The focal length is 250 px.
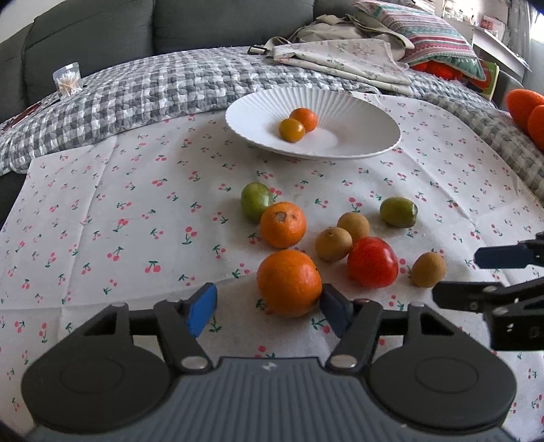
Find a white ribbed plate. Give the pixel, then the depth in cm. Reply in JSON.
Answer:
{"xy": [374, 116], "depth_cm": 29.8}

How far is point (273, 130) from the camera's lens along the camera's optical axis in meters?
0.299

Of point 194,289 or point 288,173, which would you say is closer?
point 194,289

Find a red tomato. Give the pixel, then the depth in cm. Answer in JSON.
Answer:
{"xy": [372, 262], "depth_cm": 15.4}

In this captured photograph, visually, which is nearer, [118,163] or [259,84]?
[118,163]

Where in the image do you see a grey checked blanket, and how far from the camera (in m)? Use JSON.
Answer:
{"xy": [153, 92], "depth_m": 0.340}

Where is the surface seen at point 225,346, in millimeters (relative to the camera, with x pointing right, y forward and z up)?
(-27, 143, -73)

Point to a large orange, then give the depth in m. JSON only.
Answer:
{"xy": [289, 282], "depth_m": 0.132}

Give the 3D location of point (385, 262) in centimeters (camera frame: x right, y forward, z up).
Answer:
(7.7, 15.3, -2.3)

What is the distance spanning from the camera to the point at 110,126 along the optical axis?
32.3 cm

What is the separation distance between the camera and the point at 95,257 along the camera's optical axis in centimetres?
18.5

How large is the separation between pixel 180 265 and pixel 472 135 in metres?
0.482

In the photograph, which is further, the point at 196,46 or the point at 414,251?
the point at 196,46

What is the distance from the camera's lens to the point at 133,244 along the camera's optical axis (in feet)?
0.647

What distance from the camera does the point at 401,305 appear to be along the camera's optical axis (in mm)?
158

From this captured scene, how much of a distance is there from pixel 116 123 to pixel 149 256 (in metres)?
0.275

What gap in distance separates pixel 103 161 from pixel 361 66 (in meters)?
0.549

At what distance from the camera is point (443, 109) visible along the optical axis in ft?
1.214

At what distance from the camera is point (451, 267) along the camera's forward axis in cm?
17.4

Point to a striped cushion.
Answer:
(435, 37)

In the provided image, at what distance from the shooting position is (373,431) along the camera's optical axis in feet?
0.116

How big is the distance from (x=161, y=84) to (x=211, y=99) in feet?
0.319

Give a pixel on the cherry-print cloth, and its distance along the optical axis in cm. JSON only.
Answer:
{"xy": [136, 238], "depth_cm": 20.1}
